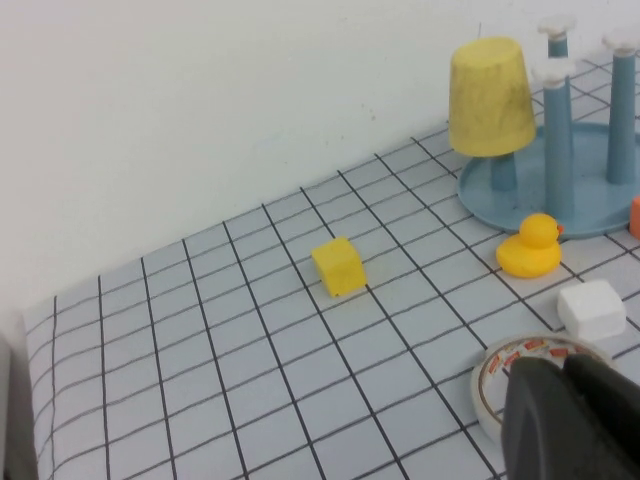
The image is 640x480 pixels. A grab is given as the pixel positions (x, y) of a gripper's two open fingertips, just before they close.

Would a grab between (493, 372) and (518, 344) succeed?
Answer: No

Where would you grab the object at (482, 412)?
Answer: [[489, 343], [519, 378]]

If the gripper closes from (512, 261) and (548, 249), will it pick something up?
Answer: No

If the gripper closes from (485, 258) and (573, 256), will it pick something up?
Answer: Yes

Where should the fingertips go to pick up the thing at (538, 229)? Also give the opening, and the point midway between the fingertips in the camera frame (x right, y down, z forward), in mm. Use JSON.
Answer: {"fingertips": [[489, 269], [571, 241]], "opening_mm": 71, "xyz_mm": [170, 8, 500]}

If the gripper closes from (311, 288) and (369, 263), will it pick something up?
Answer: Yes

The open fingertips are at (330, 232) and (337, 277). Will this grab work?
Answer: No

